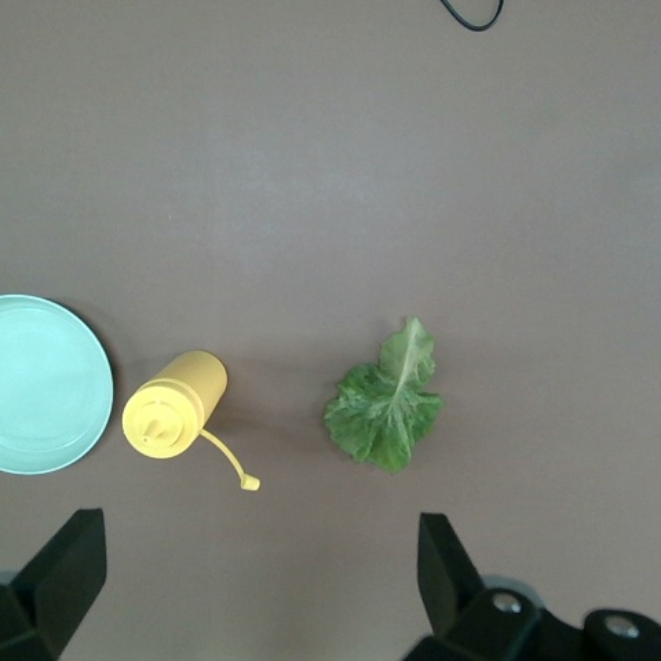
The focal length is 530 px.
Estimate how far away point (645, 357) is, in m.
0.589
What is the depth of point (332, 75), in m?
0.551
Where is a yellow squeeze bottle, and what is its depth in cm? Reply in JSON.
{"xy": [168, 412], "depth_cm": 41.0}
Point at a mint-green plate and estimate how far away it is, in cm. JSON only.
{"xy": [18, 372], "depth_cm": 58.6}
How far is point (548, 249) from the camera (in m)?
0.574
